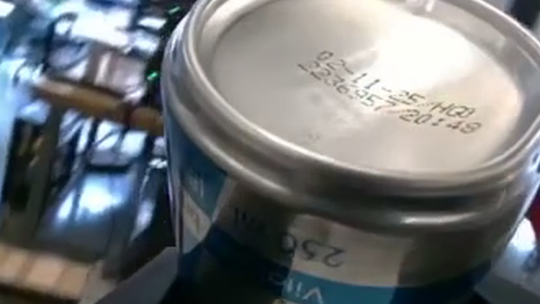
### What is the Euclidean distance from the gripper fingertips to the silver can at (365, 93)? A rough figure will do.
2 inches

